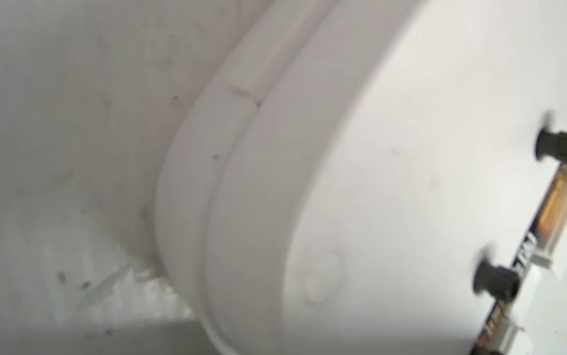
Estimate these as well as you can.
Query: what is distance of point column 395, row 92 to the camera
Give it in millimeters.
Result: Approximately 62 mm
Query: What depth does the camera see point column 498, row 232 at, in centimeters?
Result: Approximately 8.7 cm
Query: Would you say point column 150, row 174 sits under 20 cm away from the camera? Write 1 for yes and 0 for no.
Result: 1
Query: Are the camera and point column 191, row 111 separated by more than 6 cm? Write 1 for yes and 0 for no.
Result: 1
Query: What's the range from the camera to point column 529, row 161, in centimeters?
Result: Approximately 8.9 cm
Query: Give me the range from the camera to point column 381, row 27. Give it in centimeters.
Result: Approximately 6.3 cm
